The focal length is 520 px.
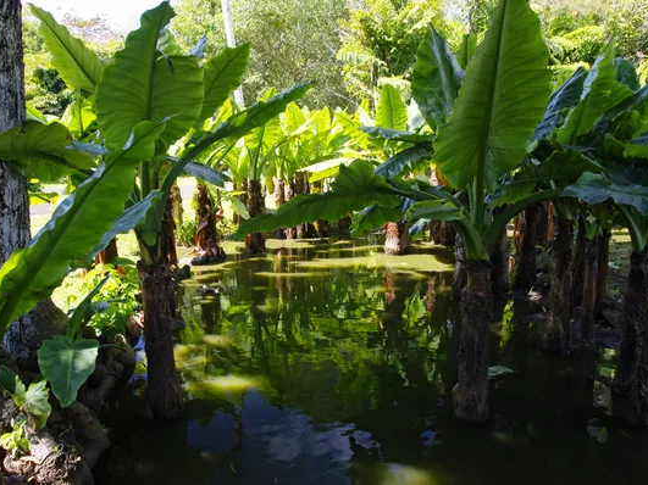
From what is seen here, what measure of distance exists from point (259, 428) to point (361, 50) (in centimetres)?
1720

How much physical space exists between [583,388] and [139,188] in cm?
400

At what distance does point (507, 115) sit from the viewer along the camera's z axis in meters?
3.05

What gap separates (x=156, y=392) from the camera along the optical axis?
3.93 m

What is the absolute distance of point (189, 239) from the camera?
1174 cm

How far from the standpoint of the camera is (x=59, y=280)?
7.05ft

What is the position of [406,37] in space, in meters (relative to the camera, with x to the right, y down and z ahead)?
(2.95, -7.31, 18.26)

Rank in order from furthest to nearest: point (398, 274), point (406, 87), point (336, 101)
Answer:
point (336, 101) → point (406, 87) → point (398, 274)

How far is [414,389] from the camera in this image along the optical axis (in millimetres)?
4407

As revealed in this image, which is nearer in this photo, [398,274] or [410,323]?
[410,323]

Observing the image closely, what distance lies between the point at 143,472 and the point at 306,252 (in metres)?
7.78

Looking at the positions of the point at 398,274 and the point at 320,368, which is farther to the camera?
the point at 398,274

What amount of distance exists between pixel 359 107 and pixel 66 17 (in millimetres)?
33582

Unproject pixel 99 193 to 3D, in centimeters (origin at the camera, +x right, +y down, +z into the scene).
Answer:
(-90, -20, 209)

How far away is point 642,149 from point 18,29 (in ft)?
13.6

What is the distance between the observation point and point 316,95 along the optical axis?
93.0 ft

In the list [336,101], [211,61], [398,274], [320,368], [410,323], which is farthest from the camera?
[336,101]

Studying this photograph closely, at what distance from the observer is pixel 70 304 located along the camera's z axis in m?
5.19

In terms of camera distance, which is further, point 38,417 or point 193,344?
point 193,344

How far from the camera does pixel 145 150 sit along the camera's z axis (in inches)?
81.2

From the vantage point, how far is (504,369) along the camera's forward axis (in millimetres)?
4581

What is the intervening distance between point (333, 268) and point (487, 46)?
22.2 feet

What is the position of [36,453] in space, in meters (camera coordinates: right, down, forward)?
(-1.60, 1.18, 2.90)
